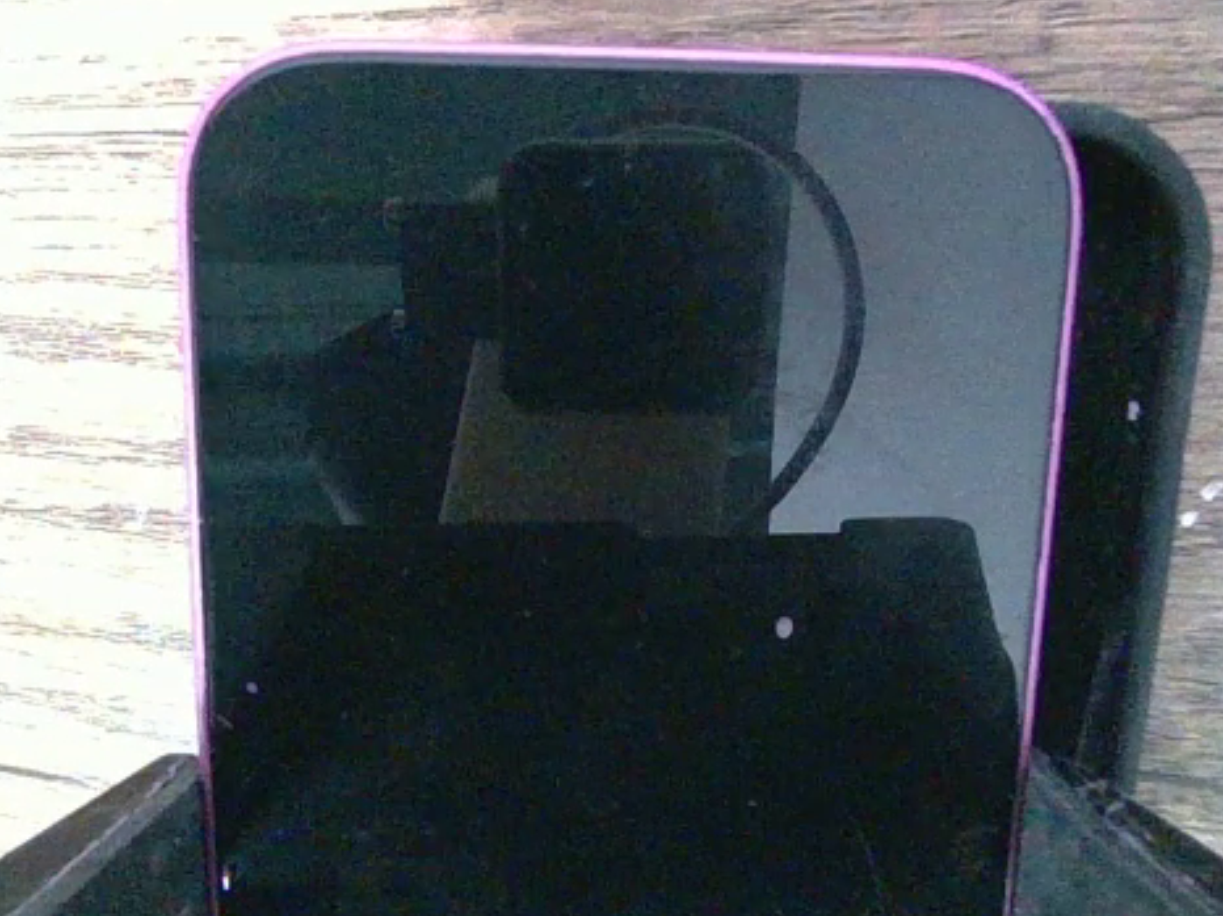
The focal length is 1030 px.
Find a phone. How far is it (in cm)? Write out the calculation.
Location: (631, 374)
Opposite edges: (195, 561), (1045, 561)
Size in pixels = 1045 - 195 = 850 px
Physical size ≈ 7.0 cm
Distance from the camera = focal length × physical size / size in pixels = 1030 × 7.0 / 850 = 8.5 cm
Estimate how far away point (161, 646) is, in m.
0.131
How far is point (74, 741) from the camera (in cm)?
13.8
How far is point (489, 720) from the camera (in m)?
0.085
